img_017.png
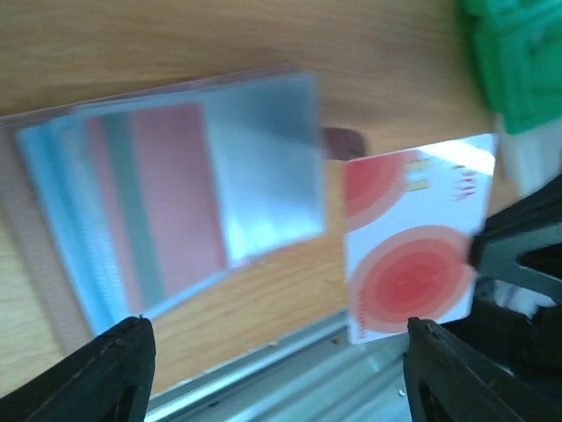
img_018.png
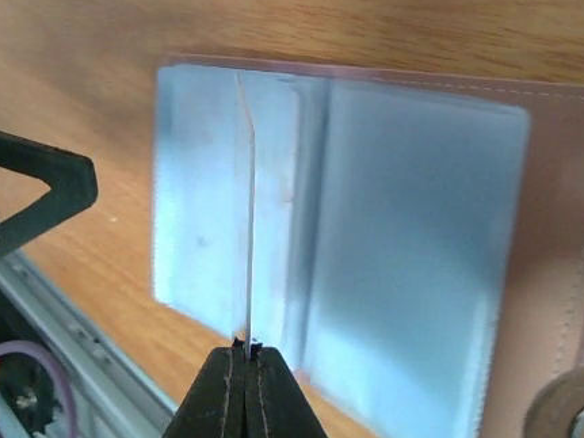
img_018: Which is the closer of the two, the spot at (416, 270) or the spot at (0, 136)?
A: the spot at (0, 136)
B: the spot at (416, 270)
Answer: B
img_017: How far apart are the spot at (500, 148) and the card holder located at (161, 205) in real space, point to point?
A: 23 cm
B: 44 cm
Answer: B
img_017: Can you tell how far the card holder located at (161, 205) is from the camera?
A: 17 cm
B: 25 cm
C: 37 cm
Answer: A
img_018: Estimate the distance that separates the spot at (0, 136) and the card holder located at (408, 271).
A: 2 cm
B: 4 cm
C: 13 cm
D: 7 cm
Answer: C
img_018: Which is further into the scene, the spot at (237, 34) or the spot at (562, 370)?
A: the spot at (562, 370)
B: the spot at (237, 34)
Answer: B
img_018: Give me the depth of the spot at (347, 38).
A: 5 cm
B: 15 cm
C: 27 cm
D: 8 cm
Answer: B
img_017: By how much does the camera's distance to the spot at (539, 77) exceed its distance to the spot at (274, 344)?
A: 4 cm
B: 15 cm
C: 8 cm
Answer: B
